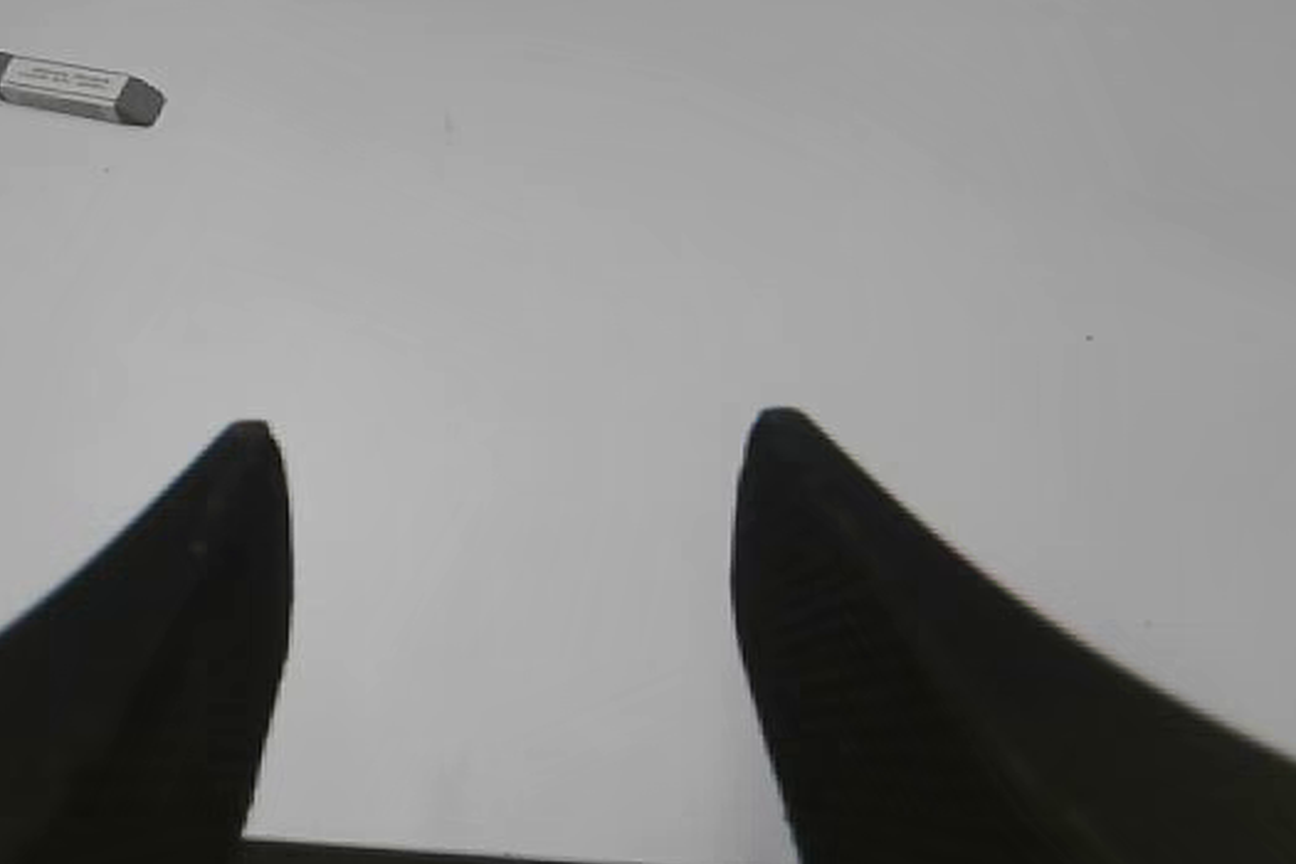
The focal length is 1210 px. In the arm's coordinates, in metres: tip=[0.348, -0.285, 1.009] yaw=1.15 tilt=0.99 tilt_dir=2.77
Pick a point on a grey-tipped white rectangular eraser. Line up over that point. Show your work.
Grey-tipped white rectangular eraser: at (38, 82)
Where the gripper would land: (573, 831)
Error right in the picture ~ -0.184 m
Error up in the picture ~ 0.251 m
Picture right, in the arm's axes = (cos(yaw), sin(yaw)) = (cos(1.15), sin(1.15)) = (0.408, 0.913)
Picture up, in the arm's axes = (-sin(yaw), cos(yaw)) = (-0.913, 0.408)
Move = error right * picture right + error up * picture up = -0.184 * (0.408, 0.913) + 0.251 * (-0.913, 0.408) = (-0.304, -0.066) m
Goal = tip + move = (0.348, -0.285) + (-0.304, -0.066) = (0.044, -0.351) m
Length of the move = sqrt((-0.304)**2 + (-0.066)**2) = 0.311 m
Lined up before moving (within 0.02 m)? 0.311 >= 0.02, so no
